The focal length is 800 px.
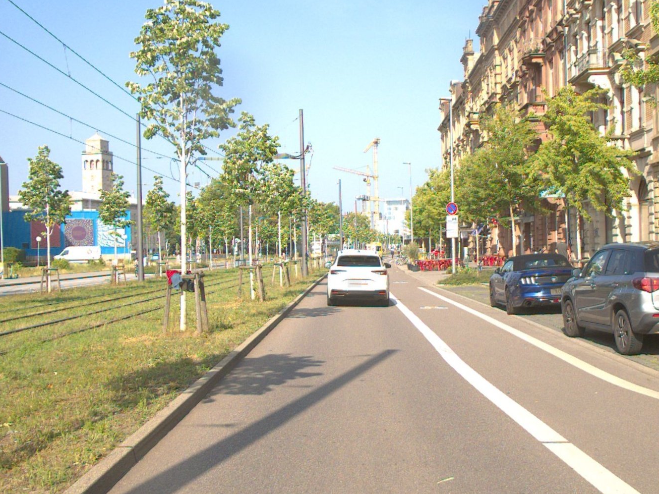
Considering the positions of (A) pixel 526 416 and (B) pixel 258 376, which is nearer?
(A) pixel 526 416

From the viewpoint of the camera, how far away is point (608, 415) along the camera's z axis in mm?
7566

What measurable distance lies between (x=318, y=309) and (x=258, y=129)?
6674 mm

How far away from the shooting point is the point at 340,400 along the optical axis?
8339mm

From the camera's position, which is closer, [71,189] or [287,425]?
[287,425]

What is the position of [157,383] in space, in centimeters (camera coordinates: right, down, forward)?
(-189, 143, 884)

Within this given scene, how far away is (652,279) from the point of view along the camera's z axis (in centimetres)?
1127

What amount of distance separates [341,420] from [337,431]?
0.97 feet

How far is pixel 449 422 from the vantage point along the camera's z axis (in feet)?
24.1

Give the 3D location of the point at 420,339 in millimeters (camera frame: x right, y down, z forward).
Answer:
(1578, 1521, 13749)

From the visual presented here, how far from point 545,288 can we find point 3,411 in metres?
13.4

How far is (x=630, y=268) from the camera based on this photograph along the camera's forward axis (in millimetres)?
12022

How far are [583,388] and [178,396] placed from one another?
4.59 meters

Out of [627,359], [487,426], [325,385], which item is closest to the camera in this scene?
[487,426]

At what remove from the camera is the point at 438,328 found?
50.9ft

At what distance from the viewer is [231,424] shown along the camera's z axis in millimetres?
7197

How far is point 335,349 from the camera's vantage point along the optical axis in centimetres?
1253

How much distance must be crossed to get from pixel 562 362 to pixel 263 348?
4478 millimetres

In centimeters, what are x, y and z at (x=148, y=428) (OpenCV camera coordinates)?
(-145, 140, 648)

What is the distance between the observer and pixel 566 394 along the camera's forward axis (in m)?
8.70

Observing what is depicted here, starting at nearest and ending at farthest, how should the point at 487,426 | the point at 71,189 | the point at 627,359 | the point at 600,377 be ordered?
the point at 487,426 → the point at 600,377 → the point at 627,359 → the point at 71,189

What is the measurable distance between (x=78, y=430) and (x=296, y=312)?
12.5 m

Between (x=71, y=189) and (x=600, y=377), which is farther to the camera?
(x=71, y=189)
